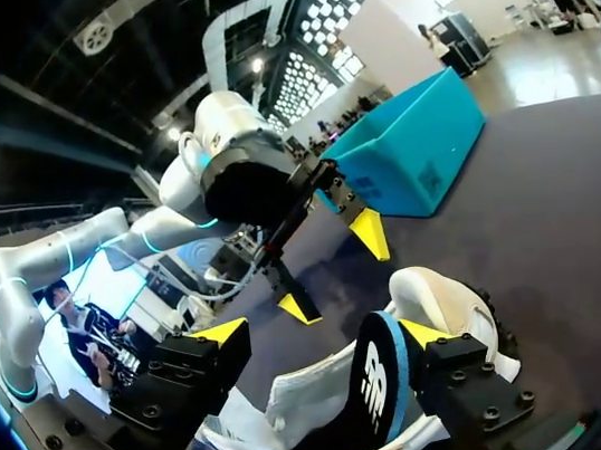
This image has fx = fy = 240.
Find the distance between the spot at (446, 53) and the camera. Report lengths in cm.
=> 318.7 cm
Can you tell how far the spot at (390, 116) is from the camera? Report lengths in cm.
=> 56.9 cm
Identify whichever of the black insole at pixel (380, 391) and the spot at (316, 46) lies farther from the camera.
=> the spot at (316, 46)
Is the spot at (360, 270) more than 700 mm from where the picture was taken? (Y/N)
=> N
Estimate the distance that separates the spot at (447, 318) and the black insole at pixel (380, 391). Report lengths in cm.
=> 4.3 cm
